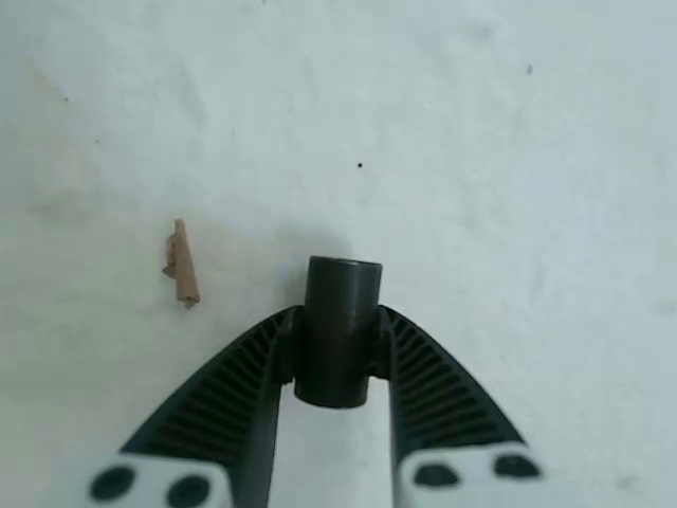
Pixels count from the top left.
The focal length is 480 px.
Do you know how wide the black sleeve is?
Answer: 0.02 metres
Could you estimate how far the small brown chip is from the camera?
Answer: 0.12 metres
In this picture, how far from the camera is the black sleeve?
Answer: 0.11 metres
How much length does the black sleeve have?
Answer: 0.04 metres
